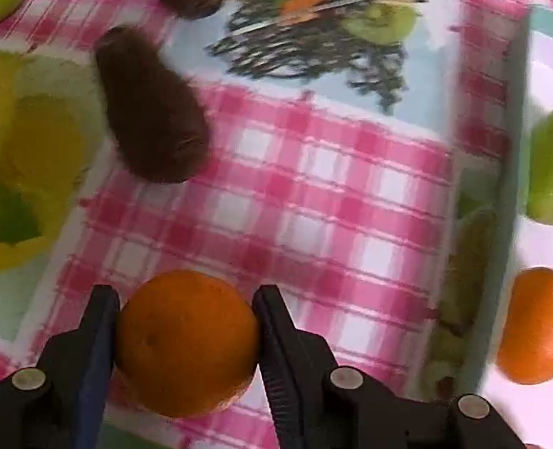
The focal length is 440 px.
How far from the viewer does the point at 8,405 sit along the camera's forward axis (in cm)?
6.3

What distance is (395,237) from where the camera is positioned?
146 millimetres

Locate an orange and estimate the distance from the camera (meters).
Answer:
(187,344), 0.094 meters

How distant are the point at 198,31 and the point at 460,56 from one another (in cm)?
11.3

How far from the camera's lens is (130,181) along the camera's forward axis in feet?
0.48

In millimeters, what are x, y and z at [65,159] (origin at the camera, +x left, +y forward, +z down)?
(77, 146, -24)

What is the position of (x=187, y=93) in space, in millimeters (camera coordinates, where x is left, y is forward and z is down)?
(25, 122, -38)

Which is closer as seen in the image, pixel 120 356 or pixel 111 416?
pixel 120 356

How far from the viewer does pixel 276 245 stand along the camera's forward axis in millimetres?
143

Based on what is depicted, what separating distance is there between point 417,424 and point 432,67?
13.9 centimetres

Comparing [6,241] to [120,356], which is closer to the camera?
[120,356]

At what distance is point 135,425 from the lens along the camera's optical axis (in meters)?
0.12

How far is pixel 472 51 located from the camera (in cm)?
16.9

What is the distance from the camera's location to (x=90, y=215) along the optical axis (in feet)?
0.46

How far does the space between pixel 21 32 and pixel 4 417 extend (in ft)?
0.58

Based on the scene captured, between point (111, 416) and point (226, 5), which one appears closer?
point (111, 416)

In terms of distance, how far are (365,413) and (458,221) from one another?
9.5 centimetres

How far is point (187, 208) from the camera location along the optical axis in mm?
144
